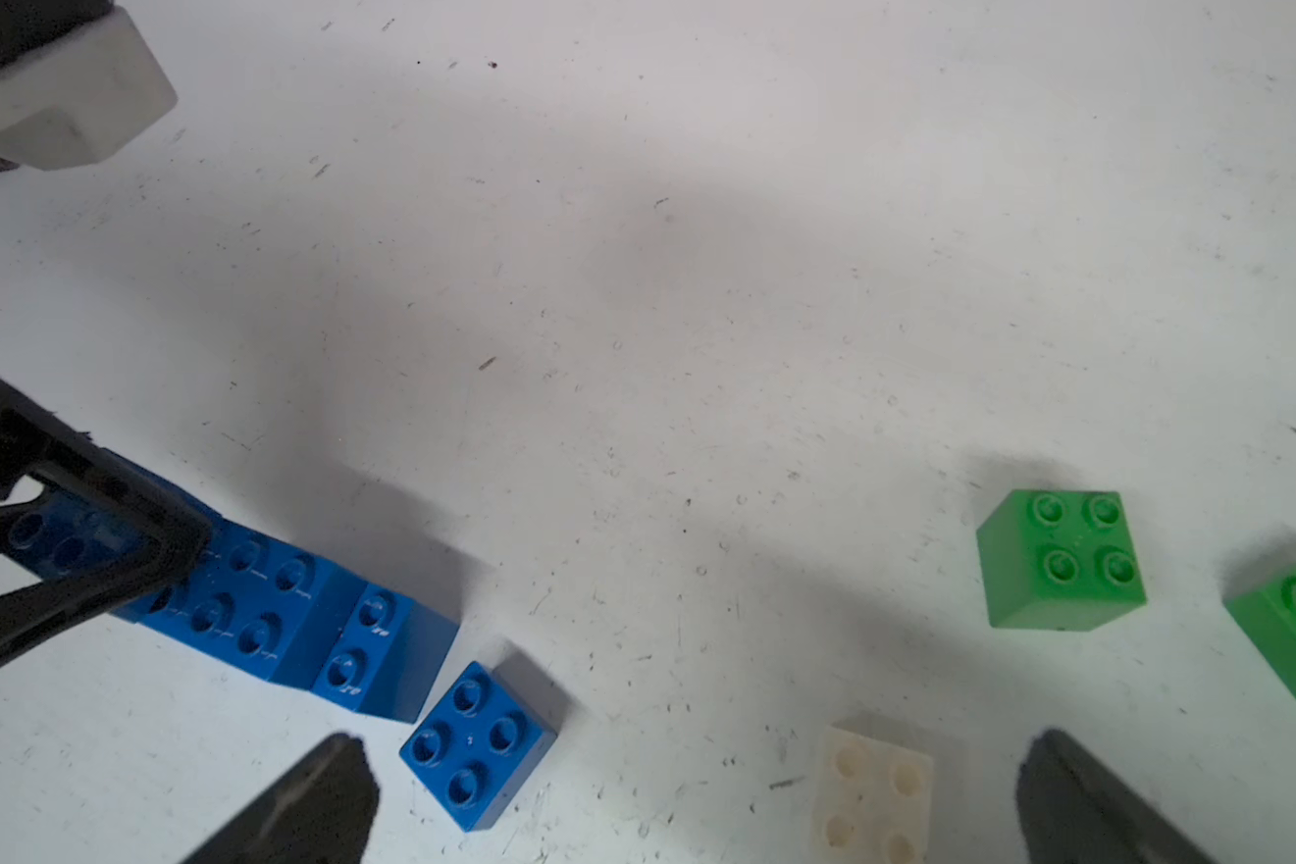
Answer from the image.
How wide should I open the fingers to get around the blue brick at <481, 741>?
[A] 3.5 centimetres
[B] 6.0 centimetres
[A]
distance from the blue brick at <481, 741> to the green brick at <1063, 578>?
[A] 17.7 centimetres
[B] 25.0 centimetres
[A]
